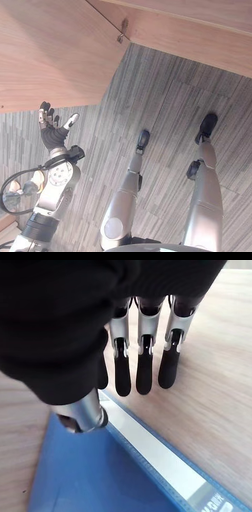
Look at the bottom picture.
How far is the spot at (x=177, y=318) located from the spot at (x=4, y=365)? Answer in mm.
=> Just about 108 mm.
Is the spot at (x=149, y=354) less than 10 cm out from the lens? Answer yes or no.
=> no
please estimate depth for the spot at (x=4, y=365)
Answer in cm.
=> Its depth is about 5.6 cm.
